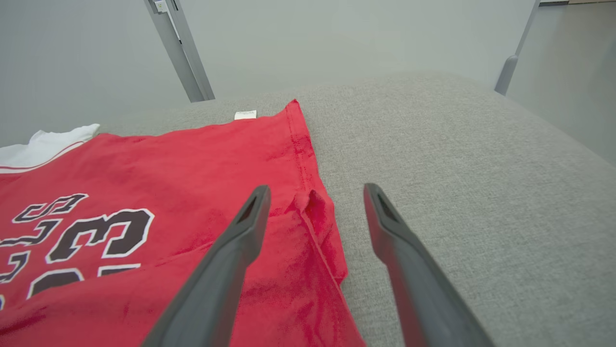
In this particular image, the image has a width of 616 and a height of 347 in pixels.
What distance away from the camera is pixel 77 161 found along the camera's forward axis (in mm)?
248

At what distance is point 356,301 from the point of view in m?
0.141

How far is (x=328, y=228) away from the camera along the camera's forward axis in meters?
0.161

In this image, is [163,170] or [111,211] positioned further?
[163,170]

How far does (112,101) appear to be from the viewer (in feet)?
2.207

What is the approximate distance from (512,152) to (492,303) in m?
0.158

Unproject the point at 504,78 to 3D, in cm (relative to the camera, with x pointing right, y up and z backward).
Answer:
(64.8, 30.8, -76.6)

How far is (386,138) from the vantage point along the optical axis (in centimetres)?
24.9

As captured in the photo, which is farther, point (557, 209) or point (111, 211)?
point (111, 211)

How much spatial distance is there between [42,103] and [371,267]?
971 millimetres

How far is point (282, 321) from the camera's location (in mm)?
126

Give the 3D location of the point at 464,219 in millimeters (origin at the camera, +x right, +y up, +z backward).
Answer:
(116, -35, -174)

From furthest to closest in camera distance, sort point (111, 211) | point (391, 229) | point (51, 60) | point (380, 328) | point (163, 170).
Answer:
point (51, 60) > point (163, 170) > point (111, 211) > point (380, 328) > point (391, 229)

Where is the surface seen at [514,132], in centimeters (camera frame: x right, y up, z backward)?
(22.0, 4.2, -24.7)

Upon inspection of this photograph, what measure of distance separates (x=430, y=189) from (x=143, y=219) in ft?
0.768

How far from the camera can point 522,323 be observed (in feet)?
0.411

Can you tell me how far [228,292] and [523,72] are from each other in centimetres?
113.3

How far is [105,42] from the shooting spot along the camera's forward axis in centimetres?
57.5

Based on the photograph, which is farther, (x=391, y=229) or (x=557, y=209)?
(x=557, y=209)

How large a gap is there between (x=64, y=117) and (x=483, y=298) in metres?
1.016

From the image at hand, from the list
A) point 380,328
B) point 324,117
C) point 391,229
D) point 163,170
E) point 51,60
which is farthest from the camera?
point 51,60

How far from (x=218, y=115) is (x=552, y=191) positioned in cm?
35.9

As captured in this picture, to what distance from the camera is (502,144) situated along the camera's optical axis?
0.233 metres
